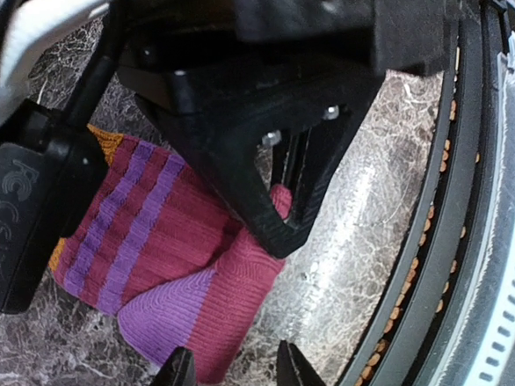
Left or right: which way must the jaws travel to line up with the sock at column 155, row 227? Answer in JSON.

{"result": "left"}

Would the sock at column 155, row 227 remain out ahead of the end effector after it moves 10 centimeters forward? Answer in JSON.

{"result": false}

